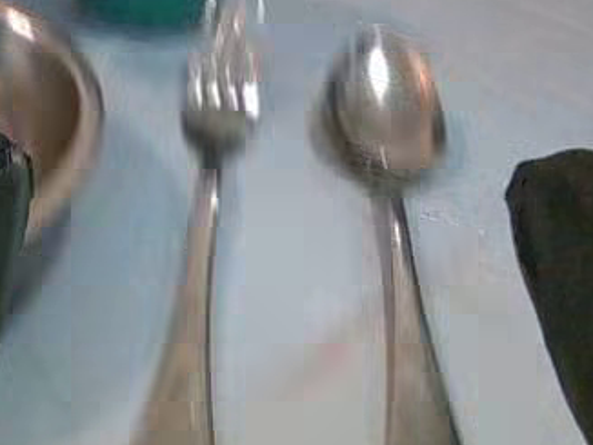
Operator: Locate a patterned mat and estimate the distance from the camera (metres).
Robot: No patterned mat in this image.
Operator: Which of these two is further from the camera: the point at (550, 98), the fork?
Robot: point at (550, 98)
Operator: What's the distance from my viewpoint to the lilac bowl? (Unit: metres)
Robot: Lilac bowl not visible.
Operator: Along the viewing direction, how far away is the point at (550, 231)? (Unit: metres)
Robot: 0.097
